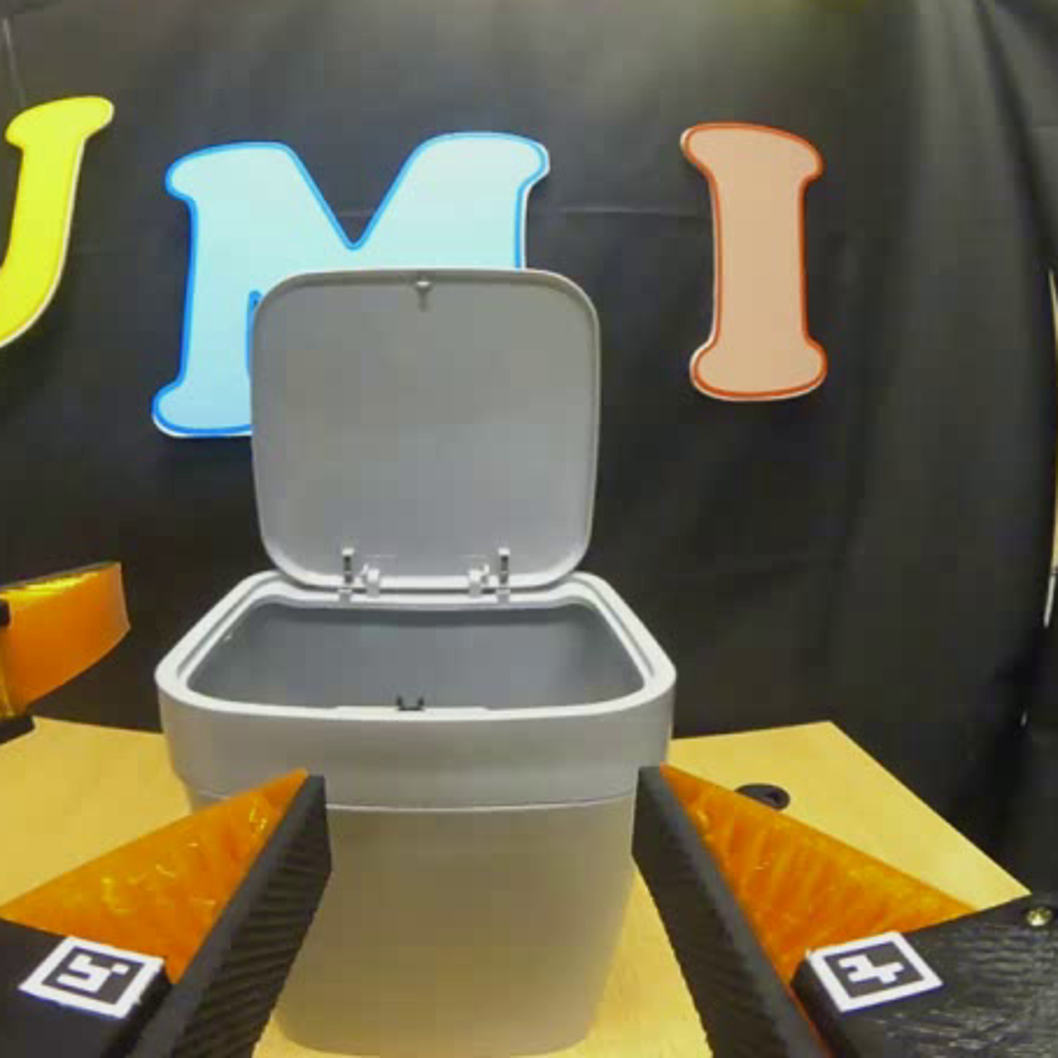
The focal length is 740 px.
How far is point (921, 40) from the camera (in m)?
0.590
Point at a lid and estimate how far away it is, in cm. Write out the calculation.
Pixel: (427, 364)
Opposite edges: (252, 431), (597, 431)
Size in the image = 597 - 252 = 345 px
Physical size: about 18.5 cm
Depth = focal length * physical size / size in the image = 740 * 18.5 / 345 = 39.7 cm
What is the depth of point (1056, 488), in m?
0.589
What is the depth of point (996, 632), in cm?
62.8
